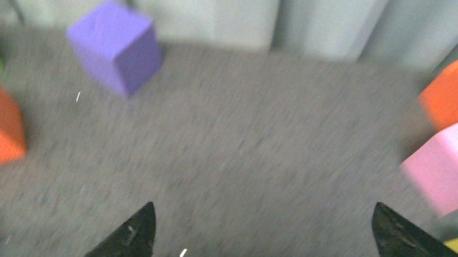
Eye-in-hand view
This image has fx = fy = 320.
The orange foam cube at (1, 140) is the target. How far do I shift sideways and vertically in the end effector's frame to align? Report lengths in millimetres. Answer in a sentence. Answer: You'd move 208 millimeters to the left and 66 millimeters down.
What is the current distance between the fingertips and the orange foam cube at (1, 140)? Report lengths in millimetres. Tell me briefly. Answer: approx 269 millimeters
